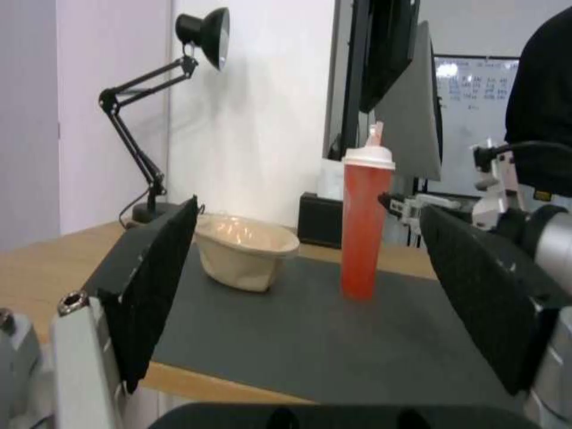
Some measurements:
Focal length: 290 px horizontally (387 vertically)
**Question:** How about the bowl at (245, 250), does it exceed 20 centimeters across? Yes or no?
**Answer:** no

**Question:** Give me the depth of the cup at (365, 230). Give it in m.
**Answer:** 0.466 meters

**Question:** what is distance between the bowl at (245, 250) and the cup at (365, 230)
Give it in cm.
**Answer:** 19.4 centimeters

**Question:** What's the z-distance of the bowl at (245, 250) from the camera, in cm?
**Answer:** 42.7 centimeters

